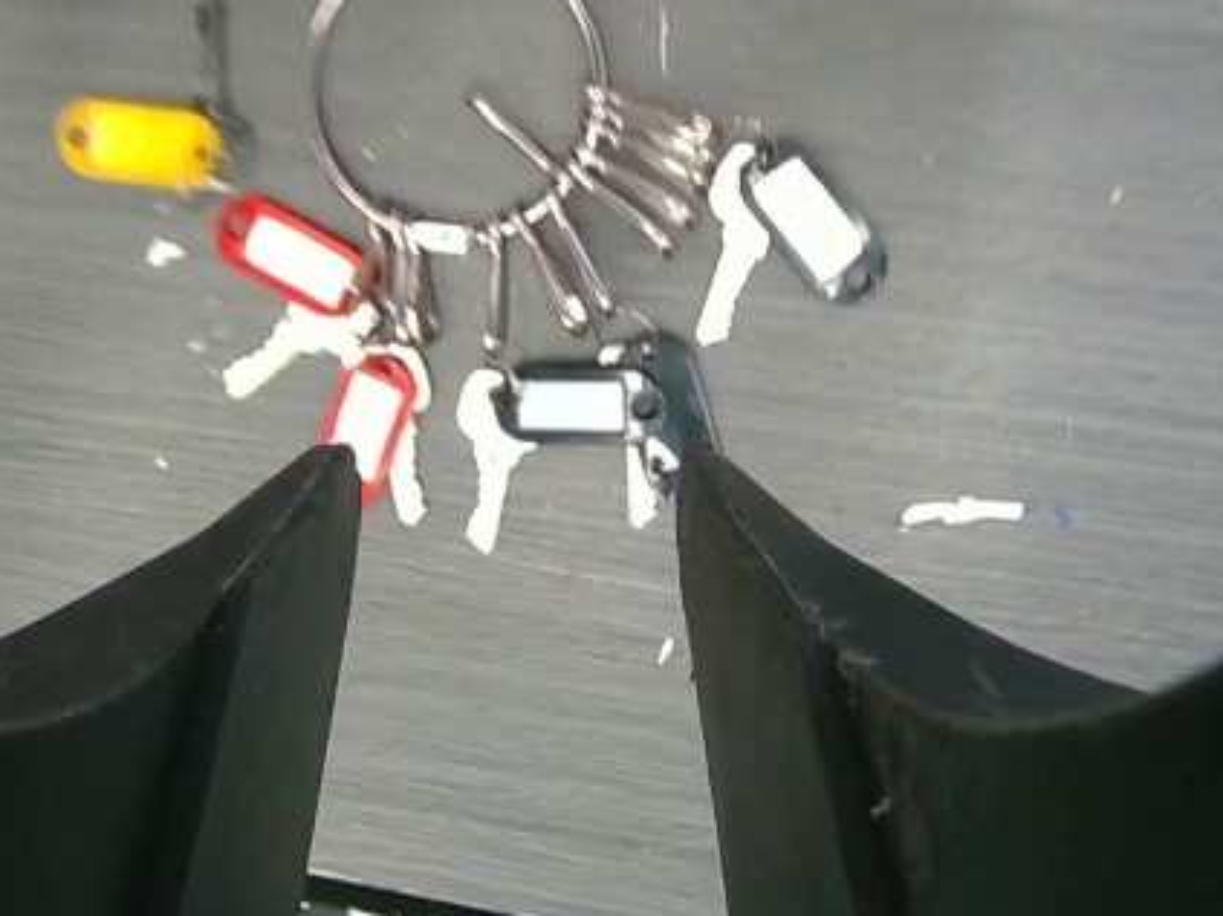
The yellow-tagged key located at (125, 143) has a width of 0.02 meters.
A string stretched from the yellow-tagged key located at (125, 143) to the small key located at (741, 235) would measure 0.17 meters.
